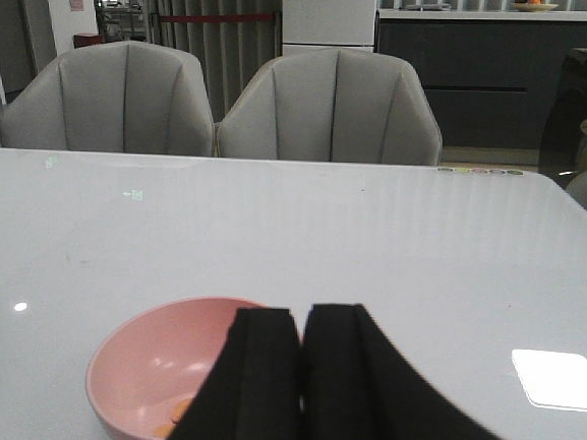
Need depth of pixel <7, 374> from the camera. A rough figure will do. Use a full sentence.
Seen from the camera, pixel <7, 374> lies at a depth of 39 cm.
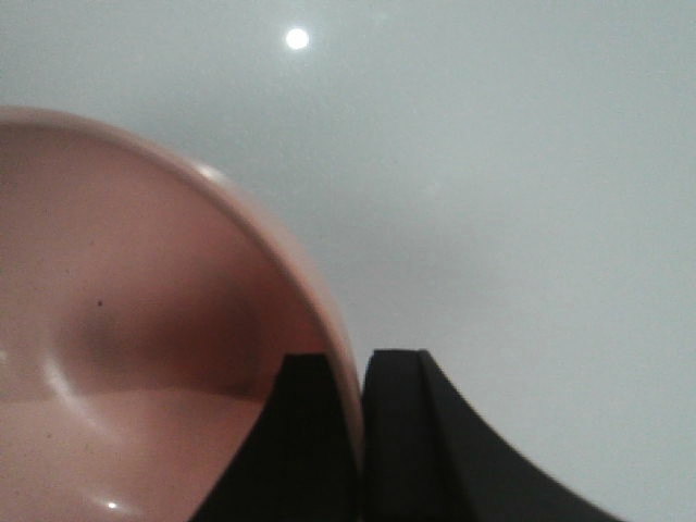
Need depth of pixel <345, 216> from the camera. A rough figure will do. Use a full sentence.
Seen from the camera, pixel <345, 216> lies at a depth of 23 cm.
